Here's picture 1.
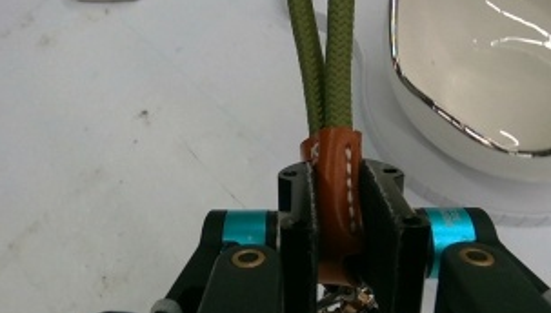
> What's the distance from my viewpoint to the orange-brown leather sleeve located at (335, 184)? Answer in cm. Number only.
8.5
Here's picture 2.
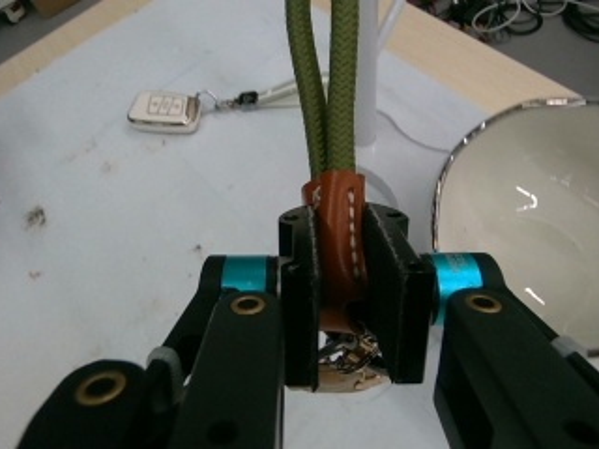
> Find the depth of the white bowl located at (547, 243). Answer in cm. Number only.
25.8
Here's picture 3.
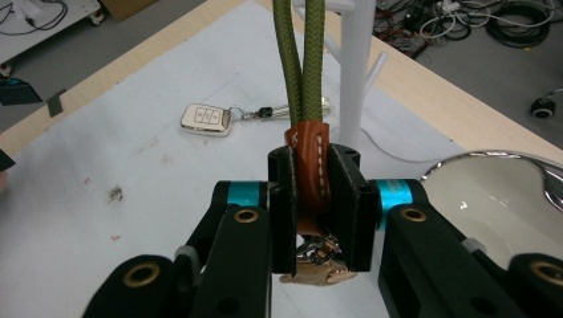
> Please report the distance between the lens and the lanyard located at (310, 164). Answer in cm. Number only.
9.6
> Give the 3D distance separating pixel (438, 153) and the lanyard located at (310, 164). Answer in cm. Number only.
27.2
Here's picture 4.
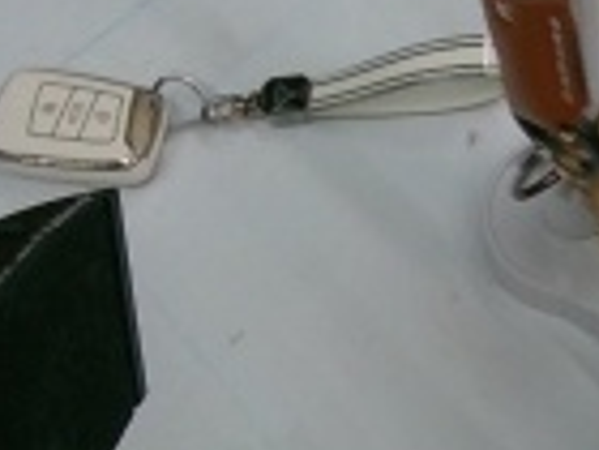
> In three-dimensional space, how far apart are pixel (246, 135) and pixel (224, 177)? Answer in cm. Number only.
1.8
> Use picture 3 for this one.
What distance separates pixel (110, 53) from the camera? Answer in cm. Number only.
149.0
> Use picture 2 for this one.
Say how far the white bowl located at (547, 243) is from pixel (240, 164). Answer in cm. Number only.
23.4
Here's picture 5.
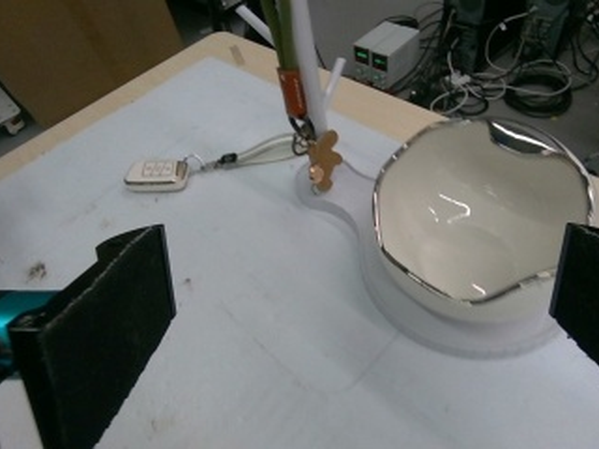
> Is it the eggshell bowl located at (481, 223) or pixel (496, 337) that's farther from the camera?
eggshell bowl located at (481, 223)
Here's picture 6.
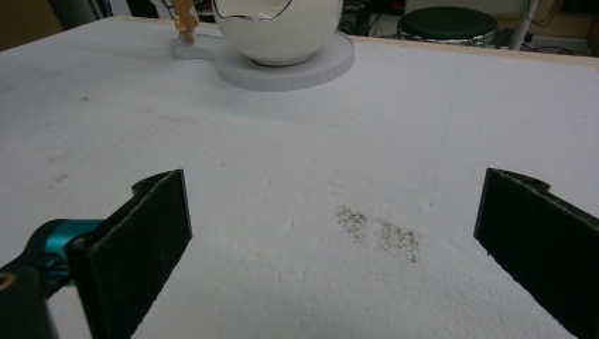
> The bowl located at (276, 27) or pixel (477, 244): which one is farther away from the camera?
bowl located at (276, 27)
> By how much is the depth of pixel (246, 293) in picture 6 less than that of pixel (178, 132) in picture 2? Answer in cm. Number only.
20.7
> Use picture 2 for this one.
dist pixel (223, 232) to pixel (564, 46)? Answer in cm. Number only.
129.1
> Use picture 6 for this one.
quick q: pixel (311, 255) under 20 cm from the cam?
Yes
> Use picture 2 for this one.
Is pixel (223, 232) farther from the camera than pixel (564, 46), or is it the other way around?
pixel (564, 46)
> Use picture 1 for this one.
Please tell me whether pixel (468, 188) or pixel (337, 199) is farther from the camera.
pixel (468, 188)
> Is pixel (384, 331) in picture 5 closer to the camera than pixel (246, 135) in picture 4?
Yes
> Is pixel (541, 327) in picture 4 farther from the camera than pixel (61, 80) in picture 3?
No
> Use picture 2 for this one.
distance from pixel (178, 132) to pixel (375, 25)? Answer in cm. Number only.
20.3
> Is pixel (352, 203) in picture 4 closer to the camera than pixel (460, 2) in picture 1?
No
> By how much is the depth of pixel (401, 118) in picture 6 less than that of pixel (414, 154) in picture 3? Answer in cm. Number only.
5.3
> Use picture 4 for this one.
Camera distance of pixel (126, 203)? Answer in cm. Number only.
34.3
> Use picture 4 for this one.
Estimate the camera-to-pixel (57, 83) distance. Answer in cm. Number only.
35.6
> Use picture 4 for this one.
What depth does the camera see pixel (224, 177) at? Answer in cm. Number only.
33.6
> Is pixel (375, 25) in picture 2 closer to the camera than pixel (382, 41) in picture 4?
Yes
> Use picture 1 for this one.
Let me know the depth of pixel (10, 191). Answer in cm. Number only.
27.5
